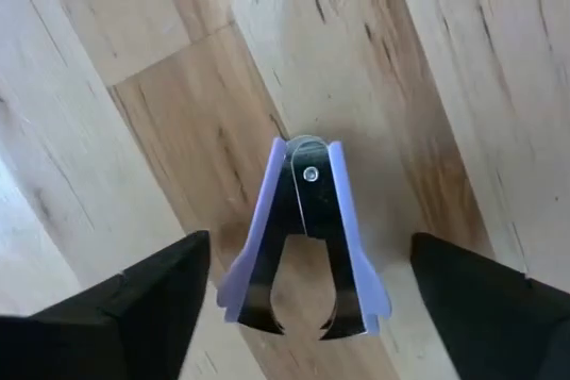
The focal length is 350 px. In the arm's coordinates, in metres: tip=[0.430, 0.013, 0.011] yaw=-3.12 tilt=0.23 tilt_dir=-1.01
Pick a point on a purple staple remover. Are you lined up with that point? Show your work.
Purple staple remover: at (304, 205)
Where the gripper would land: (316, 253)
Error right in the image ≈ -0.003 m
Error up in the image ≈ 0.018 m
Image right, in the arm's axes = (cos(yaw), sin(yaw)) = (cos(-3.12), sin(-3.12)) = (-1.000, -0.022)
Image up, in the arm's axes = (-sin(yaw), cos(yaw)) = (0.022, -1.000)
Move = error right × image right + error up × image up = -0.003 × (-1.000, -0.022) + 0.018 × (0.022, -1.000) = (0.003, -0.018) m
Target = tip + move = (0.430, 0.013) + (0.003, -0.018) = (0.433, -0.005) m
Length of the move = √(0.003² + (-0.018)²) = 0.018 m
Lined up (within 0.02 m)? 0.018 < 0.02, so yes
